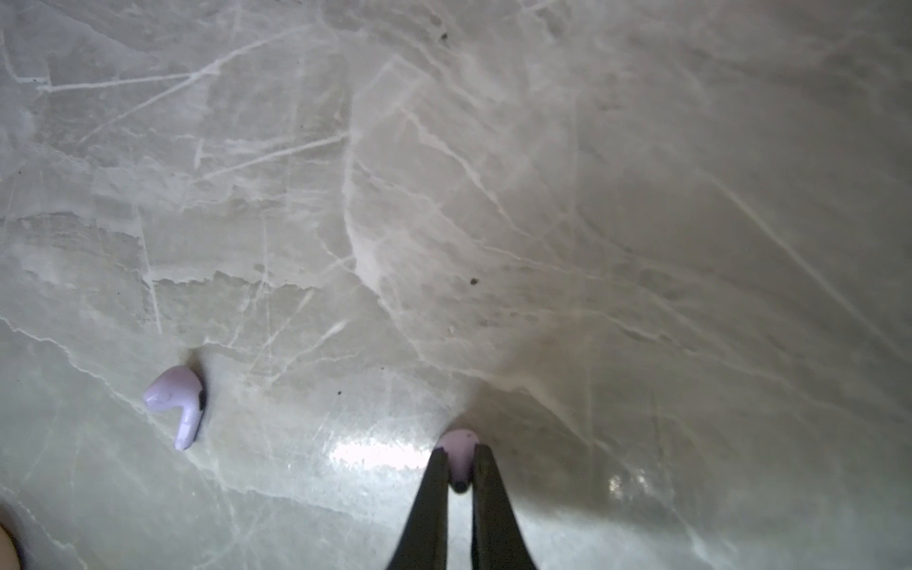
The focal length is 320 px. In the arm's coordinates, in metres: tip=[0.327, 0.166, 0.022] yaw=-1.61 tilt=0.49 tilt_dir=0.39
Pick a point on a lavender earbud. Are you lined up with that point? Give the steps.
Lavender earbud: at (175, 388)
Spot straight below the gripper: (459, 457)
Error right in the image ≈ -0.109 m
Error up in the image ≈ 0.012 m
Image right, in the arm's axes = (cos(yaw), sin(yaw)) = (cos(-1.61), sin(-1.61)) = (-0.039, -0.999)
Image up, in the arm's axes = (-sin(yaw), cos(yaw)) = (0.999, -0.039)
Move = error right * image right + error up * image up = -0.109 * (-0.039, -0.999) + 0.012 * (0.999, -0.039) = (0.016, 0.108) m
New position = tip + move = (0.327, 0.166) + (0.016, 0.108) = (0.343, 0.274) m
Distance to move = sqrt(0.016^2 + 0.108^2) = 0.109 m
Lined up (within 0.02 m)? 0.109 >= 0.02, so no
